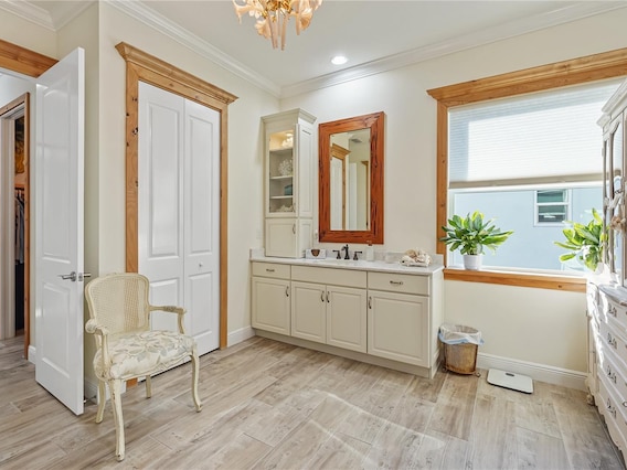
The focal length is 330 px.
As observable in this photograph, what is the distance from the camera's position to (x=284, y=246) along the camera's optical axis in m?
3.73

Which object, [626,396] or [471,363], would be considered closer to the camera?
[626,396]

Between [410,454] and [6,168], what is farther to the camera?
[6,168]

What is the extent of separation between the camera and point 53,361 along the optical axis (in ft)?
7.57

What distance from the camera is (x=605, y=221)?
2326mm

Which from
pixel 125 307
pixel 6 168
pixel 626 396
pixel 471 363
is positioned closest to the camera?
pixel 626 396

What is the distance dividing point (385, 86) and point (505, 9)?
3.74 feet

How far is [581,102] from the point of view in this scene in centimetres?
270

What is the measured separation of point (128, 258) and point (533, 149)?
3.45 meters

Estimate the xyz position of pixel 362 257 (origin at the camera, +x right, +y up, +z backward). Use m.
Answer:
(0.53, -0.25, -3.60)

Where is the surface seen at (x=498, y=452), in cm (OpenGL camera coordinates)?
(104, -123, -189)

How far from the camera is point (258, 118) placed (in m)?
3.84

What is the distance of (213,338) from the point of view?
10.7ft

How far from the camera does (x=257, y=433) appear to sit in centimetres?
201

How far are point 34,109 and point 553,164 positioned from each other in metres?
4.54

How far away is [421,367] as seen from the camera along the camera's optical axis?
284 centimetres

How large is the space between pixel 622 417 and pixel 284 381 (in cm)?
207

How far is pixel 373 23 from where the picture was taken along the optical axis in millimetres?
2794

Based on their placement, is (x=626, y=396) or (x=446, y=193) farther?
(x=446, y=193)

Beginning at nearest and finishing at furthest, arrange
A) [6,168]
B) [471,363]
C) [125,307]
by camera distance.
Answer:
[125,307]
[471,363]
[6,168]

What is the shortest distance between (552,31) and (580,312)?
2.28m

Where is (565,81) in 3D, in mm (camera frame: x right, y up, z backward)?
(2004, 1227, -2698)

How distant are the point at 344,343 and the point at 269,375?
30.3 inches
